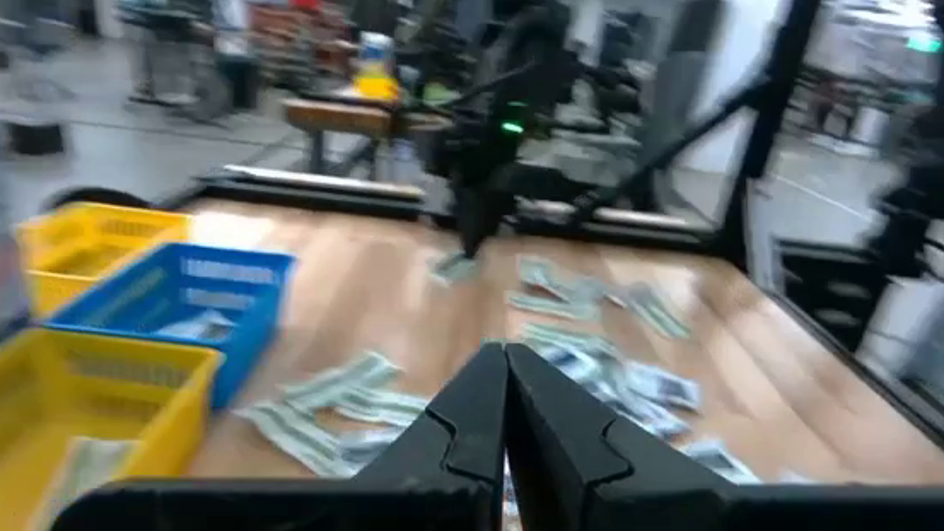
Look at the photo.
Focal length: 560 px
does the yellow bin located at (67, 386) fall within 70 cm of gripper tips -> yes
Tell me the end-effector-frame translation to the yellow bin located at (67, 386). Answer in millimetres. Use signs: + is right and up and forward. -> -243, -115, 189
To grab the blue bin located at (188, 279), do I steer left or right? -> left
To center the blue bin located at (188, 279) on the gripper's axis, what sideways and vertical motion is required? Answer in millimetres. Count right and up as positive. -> -236, -100
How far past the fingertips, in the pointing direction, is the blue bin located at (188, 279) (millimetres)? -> 338
